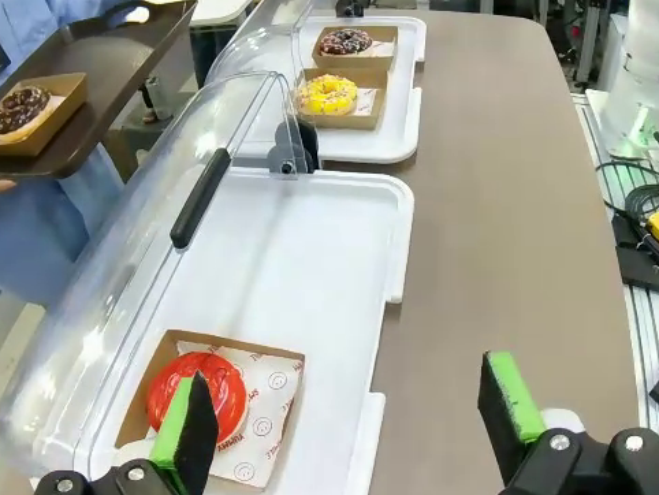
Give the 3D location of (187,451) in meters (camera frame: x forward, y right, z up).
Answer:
(0.119, -0.036, -0.054)

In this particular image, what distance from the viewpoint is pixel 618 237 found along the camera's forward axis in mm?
700

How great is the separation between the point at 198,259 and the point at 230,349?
13.6 cm

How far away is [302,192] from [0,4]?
491 millimetres

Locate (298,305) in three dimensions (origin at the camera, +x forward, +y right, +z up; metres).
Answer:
(0.505, -0.031, -0.060)

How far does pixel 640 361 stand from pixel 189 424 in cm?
66.2

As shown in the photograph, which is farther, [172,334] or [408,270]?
[408,270]

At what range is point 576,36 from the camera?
2227 mm

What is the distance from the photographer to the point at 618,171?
819mm

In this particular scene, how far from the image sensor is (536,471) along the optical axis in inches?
3.69

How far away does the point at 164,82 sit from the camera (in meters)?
1.841

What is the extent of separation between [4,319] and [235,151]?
1.687m

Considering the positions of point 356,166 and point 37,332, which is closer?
point 37,332

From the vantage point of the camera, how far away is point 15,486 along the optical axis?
1.242 feet

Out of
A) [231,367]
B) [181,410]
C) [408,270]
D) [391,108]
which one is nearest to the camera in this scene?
[181,410]

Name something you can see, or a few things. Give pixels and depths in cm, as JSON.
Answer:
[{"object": "sprinkled chocolate donut", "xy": [345, 38], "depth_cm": 82.1}, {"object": "yellow donut", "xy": [327, 95], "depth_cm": 71.5}, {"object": "red donut", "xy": [229, 391], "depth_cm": 41.6}]

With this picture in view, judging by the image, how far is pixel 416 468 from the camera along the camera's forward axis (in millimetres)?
392

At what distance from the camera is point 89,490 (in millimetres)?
96
